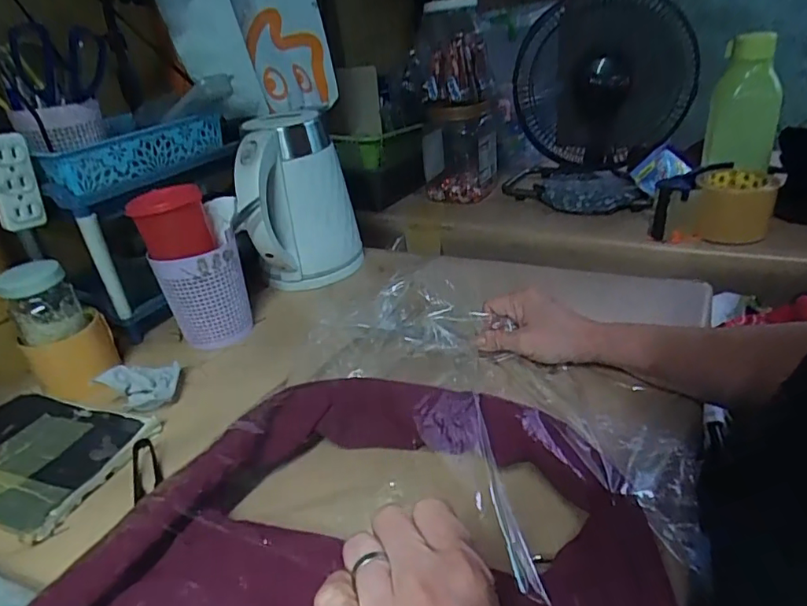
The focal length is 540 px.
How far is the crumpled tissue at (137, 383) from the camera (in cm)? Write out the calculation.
Endpoints: (93, 380), (181, 374)
Actual size: about 9.0 cm
Size in pixels = sqrt((181 - 93)^2 + (380 - 374)^2) = 88 px
Depth = focal length * actual size / size in pixels = 540 * 9.0 / 88 = 55.2 cm
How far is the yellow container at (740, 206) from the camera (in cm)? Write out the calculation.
Endpoints: (696, 181), (784, 181)
Actual size: about 12.3 cm
Size in pixels = 784 - 696 = 88 px
Depth = focal length * actual size / size in pixels = 540 * 12.3 / 88 = 75.5 cm
